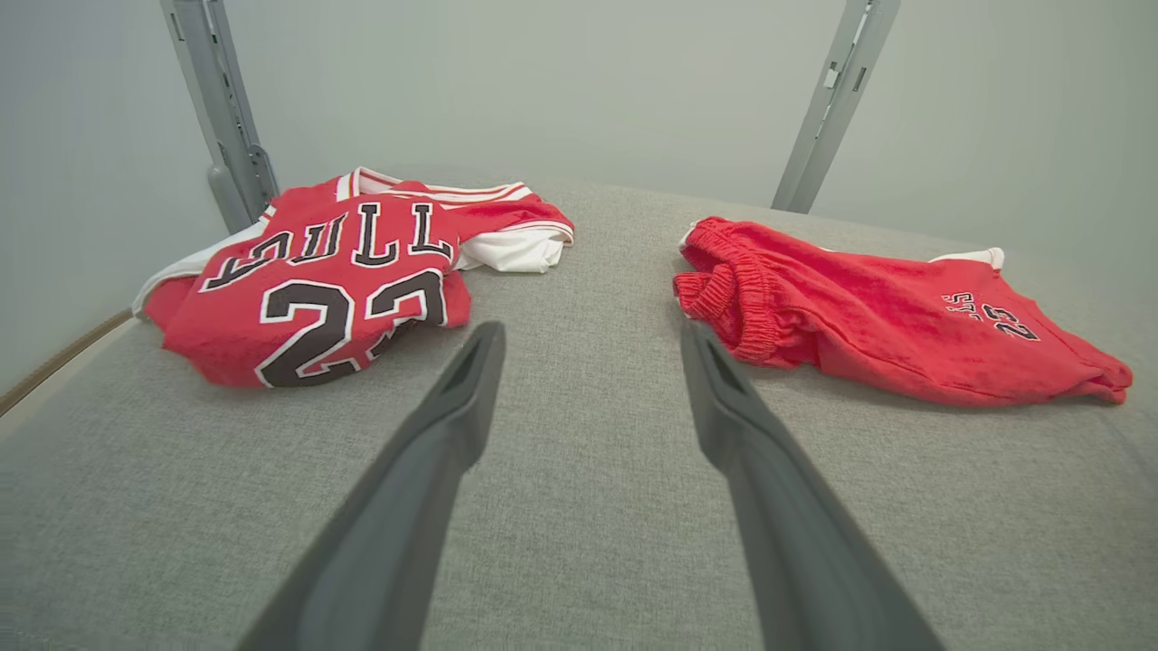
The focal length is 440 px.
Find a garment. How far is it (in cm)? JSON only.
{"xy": [283, 306], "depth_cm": 20.9}
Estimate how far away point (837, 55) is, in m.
0.661
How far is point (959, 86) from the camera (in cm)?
66.5
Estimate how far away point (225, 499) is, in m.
0.191
